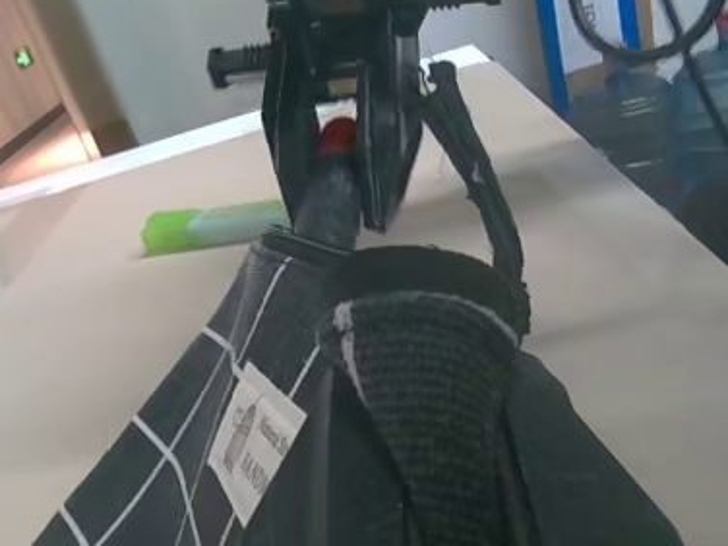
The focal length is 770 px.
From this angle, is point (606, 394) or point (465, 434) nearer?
point (465, 434)

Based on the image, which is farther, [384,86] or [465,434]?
[384,86]

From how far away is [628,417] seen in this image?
0.732 feet

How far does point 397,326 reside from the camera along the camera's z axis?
0.075 m

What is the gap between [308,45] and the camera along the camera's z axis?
0.785 feet

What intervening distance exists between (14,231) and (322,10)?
1.712 feet

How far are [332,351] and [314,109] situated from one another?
0.177 m

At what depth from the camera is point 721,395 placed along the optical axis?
0.220 meters

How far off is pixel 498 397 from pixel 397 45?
0.611 ft

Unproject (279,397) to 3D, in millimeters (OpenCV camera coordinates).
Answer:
(-13, 20, 120)

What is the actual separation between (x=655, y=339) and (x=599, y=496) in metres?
0.204

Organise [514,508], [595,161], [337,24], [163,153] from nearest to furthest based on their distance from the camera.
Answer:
[514,508], [337,24], [595,161], [163,153]

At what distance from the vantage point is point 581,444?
2.74 inches

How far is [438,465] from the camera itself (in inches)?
2.60

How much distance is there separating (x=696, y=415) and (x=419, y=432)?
174 millimetres

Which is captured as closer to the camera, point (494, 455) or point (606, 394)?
point (494, 455)

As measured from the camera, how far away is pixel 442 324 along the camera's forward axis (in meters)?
0.075

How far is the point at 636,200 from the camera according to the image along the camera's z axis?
1.172 feet

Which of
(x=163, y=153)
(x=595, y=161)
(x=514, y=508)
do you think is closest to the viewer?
(x=514, y=508)

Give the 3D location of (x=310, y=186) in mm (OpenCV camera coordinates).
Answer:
(-15, -24, 223)

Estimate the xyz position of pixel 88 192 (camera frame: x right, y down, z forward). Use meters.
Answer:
(-0.252, -0.073, 0.702)

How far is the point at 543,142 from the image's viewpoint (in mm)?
473

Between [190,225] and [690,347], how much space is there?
0.994 feet
